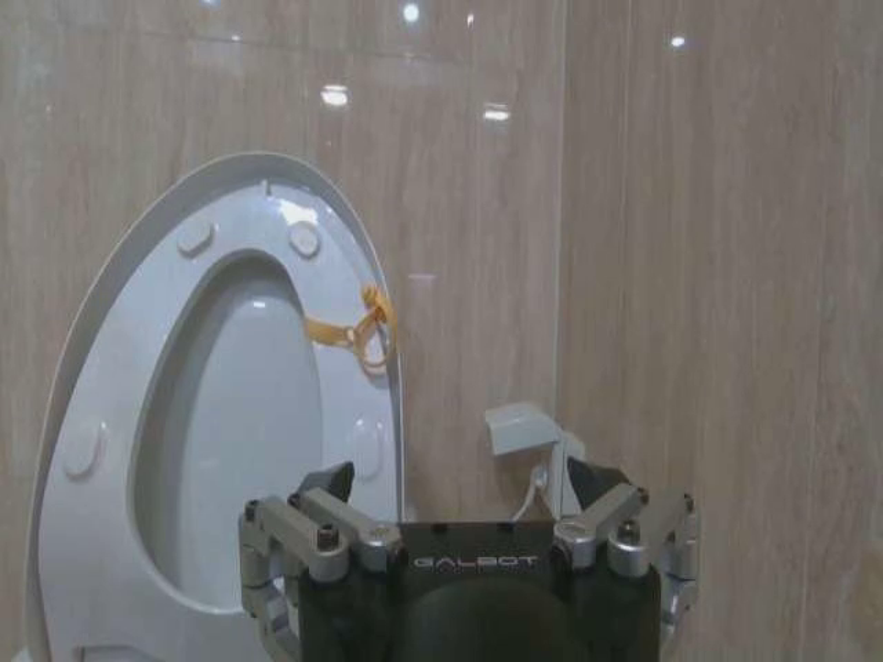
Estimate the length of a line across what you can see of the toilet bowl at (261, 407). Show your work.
Actual span ≈ 38.6 cm
Opposite edges: (48, 407), (400, 407)
Span in pixels = 400 - 48 = 352 px
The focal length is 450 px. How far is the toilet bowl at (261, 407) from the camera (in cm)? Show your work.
Distance = focal length × actual span / span in pixels = 450 × 38.6 / 352 = 49.3 cm
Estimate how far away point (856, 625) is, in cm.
26.8
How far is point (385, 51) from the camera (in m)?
0.832
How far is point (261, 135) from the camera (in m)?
0.805
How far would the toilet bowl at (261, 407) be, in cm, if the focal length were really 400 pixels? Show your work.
Distance = focal length × actual span / span in pixels = 400 × 38.6 / 352 = 43.9 cm
